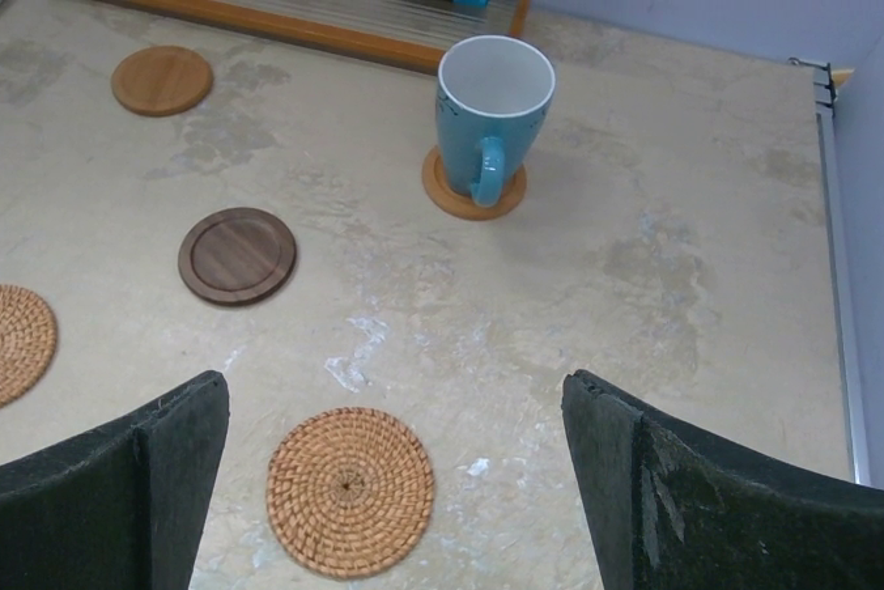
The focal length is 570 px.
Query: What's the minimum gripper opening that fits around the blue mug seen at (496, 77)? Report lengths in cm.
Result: About 7.6 cm.
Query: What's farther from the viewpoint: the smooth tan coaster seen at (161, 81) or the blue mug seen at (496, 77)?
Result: The smooth tan coaster.
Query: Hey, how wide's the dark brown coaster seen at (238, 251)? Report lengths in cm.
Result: About 8.9 cm.
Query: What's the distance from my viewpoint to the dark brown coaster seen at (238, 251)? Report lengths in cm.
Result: About 44.0 cm.
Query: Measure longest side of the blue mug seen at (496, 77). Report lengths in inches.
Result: About 4.4 in.
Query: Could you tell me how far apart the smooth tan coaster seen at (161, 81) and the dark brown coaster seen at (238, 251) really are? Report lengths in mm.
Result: About 211 mm.
